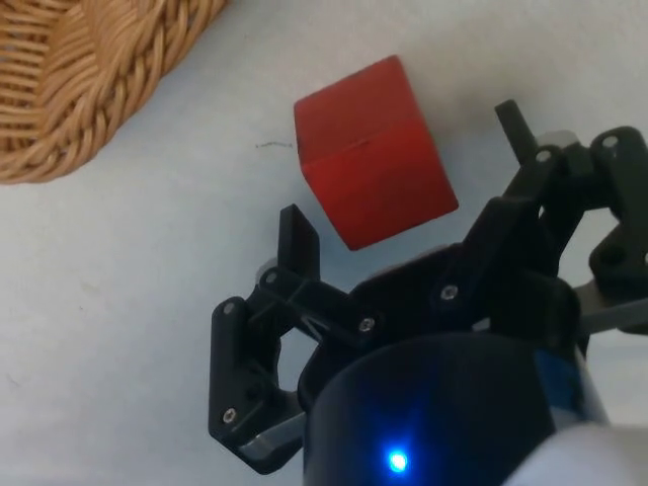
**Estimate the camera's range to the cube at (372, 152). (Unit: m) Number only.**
0.224

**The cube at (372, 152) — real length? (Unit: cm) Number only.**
6.7

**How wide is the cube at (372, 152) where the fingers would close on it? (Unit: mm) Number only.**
48

